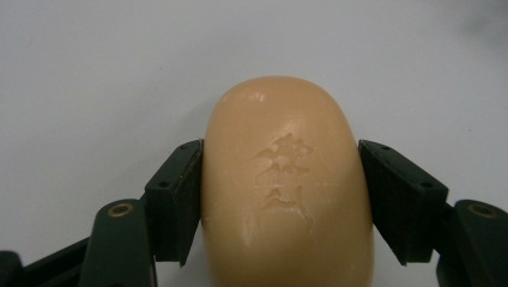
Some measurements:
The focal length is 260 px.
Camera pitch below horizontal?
67 deg
